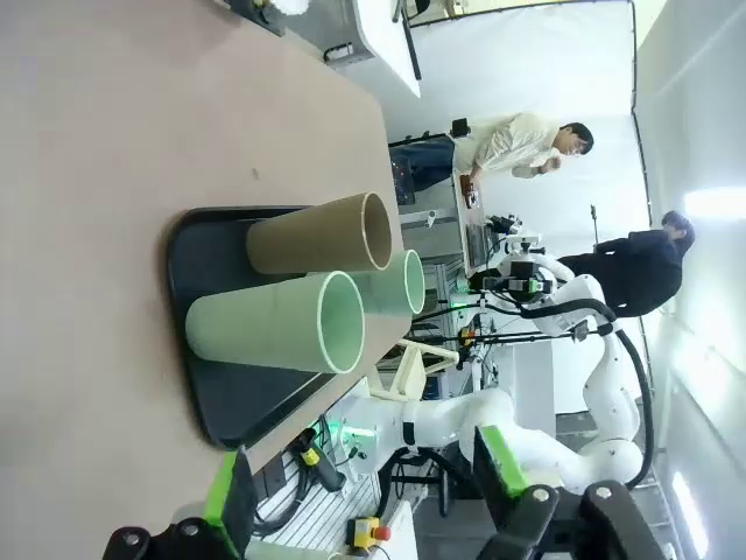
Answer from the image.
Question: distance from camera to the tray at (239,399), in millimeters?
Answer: Approximately 446 millimeters

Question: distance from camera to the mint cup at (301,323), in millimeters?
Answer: Approximately 309 millimeters

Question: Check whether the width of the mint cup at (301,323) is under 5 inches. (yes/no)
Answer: Yes

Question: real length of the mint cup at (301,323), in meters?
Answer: Approximately 0.166 meters

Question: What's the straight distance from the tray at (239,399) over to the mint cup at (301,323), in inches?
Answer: Approximately 7.6 inches

